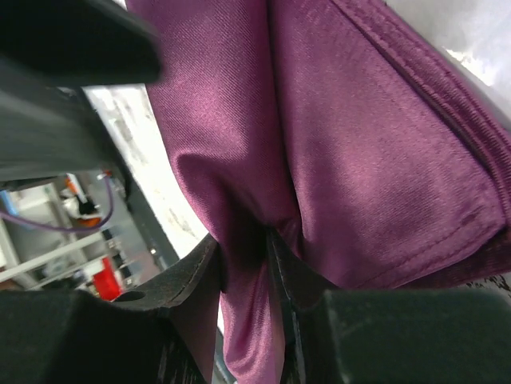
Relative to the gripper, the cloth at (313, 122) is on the right.
